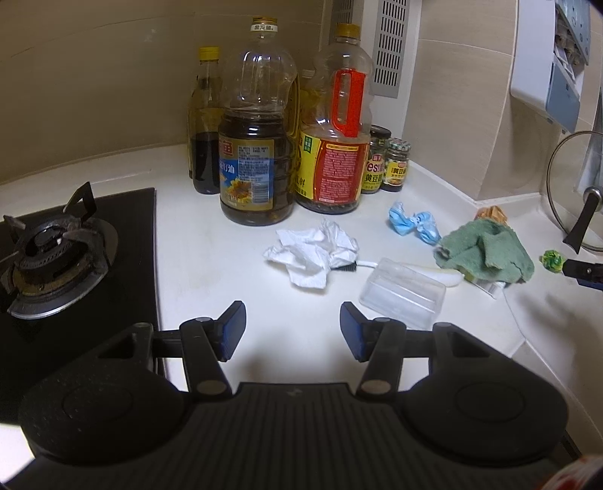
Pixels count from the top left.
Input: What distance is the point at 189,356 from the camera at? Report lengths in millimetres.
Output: 75 millimeters.
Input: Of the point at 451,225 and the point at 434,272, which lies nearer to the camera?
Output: The point at 434,272.
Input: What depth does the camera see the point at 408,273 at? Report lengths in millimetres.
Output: 321 millimeters.
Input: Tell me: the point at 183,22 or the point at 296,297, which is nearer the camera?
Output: The point at 296,297.
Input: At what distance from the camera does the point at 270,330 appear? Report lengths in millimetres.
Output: 259 millimeters.
